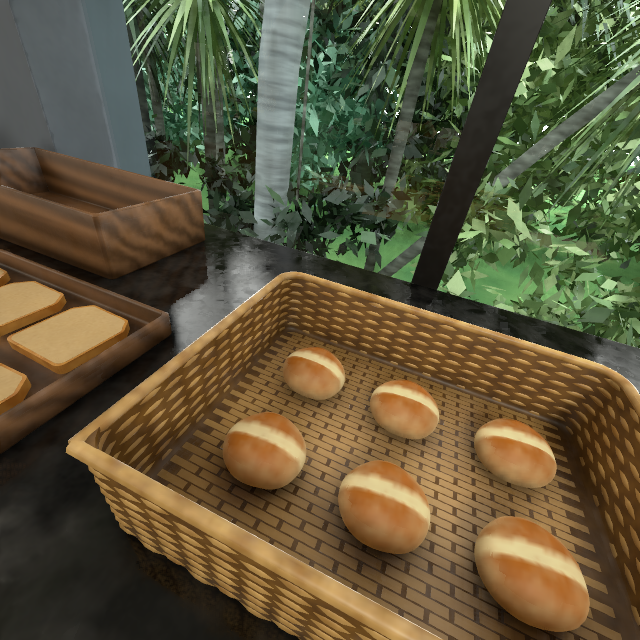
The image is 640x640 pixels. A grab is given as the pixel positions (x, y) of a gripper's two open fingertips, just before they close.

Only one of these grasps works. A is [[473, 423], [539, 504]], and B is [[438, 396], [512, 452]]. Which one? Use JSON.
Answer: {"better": "A", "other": "finger_hits_object"}

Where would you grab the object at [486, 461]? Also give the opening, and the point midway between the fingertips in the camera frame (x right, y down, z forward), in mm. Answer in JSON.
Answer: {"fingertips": [[467, 429], [555, 497]], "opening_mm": 89, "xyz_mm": [189, 141, 311]}

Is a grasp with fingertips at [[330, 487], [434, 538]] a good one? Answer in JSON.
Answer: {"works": true}

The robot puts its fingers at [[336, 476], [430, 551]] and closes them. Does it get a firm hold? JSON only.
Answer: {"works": true}

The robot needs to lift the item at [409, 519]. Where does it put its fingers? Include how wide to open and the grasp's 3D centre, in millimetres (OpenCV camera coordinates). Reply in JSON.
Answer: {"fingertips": [[334, 476], [431, 551]], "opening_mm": 90, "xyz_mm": [49, 158, 255]}

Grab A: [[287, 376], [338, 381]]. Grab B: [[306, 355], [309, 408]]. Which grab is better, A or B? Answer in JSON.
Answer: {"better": "B", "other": "too_narrow"}

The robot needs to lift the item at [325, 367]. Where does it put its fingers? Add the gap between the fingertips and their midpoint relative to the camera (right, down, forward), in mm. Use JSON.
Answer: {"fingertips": [[275, 374], [349, 383]], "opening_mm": 89, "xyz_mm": [-8, 70, 368]}

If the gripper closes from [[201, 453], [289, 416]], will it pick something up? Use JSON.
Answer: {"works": false, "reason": "slips"}

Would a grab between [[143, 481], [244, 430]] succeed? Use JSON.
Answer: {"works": false, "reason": "finger_hits_object"}

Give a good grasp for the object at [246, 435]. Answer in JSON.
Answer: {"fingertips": [[219, 446], [310, 465]]}

